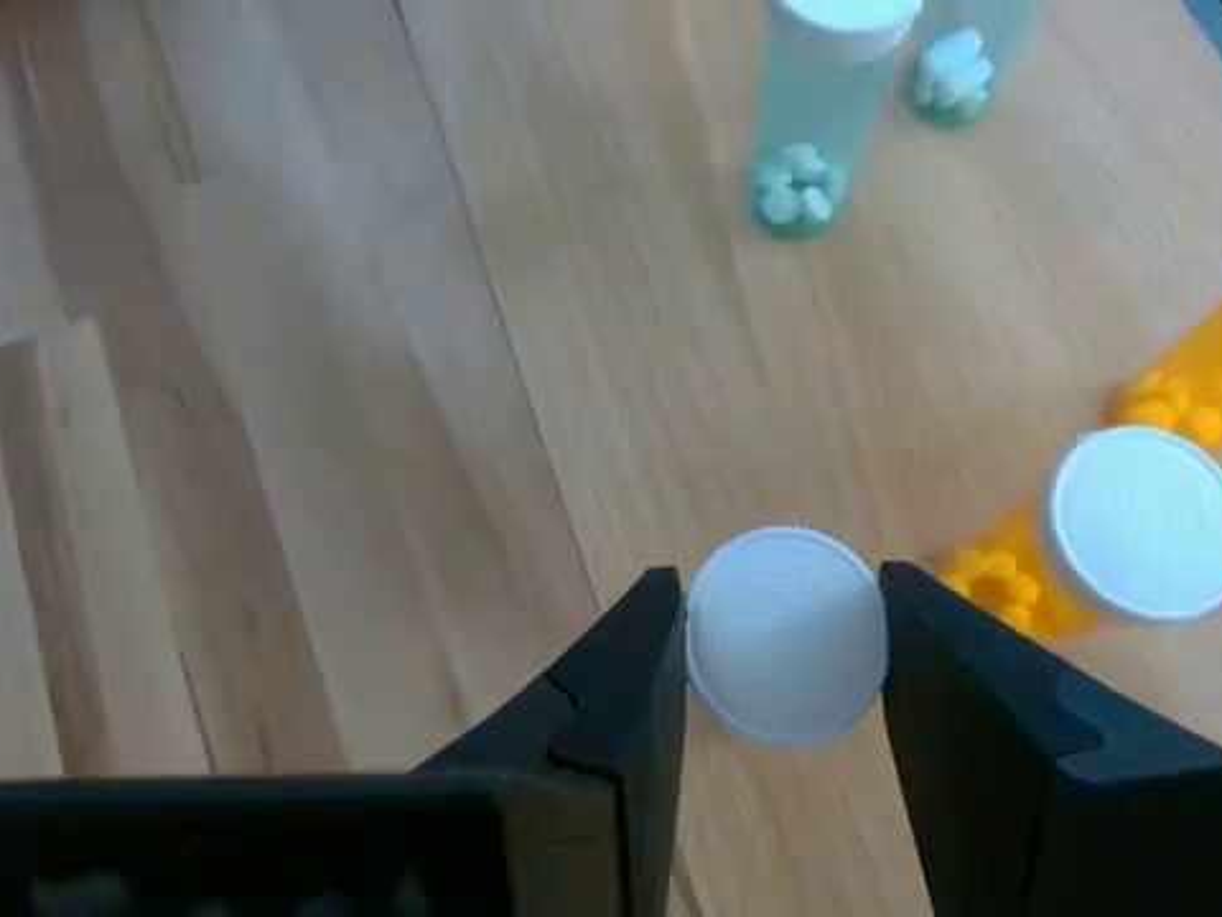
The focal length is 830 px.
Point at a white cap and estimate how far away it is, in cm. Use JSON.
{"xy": [787, 622], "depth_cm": 10.0}
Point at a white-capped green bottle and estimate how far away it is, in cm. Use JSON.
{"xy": [833, 36], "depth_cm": 13.4}
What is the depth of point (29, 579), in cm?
29.8
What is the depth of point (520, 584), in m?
0.307
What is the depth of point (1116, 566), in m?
0.105
